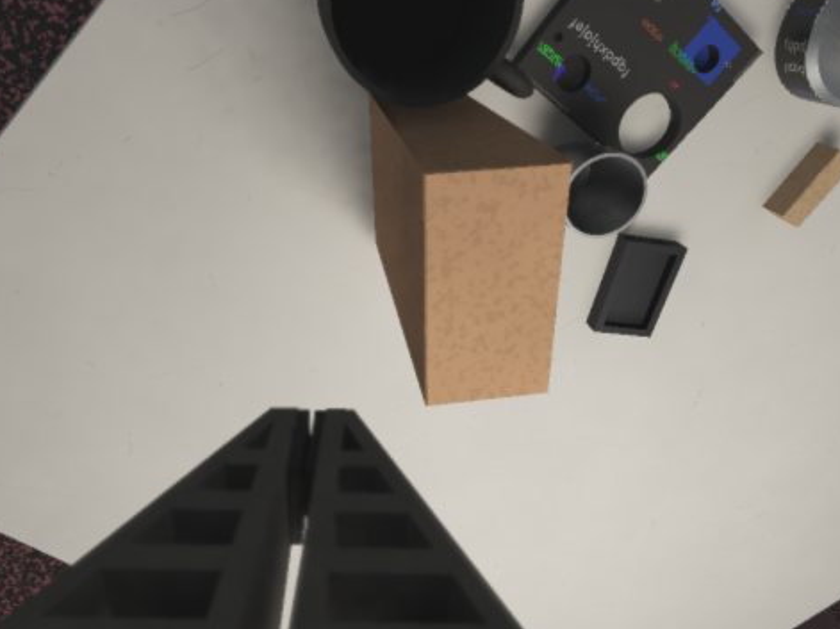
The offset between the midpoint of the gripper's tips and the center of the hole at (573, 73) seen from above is 7 inches.
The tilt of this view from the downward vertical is 32°.
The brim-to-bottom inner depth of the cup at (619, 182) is 2 inches.
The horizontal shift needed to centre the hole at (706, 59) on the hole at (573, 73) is 3 inches.
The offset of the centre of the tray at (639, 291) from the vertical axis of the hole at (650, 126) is 5 inches.
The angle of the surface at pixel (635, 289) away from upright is 90°.
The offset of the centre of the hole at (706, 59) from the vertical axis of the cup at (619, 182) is 4 inches.
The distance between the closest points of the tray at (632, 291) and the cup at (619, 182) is 2 inches.
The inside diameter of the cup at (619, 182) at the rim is 2 inches.
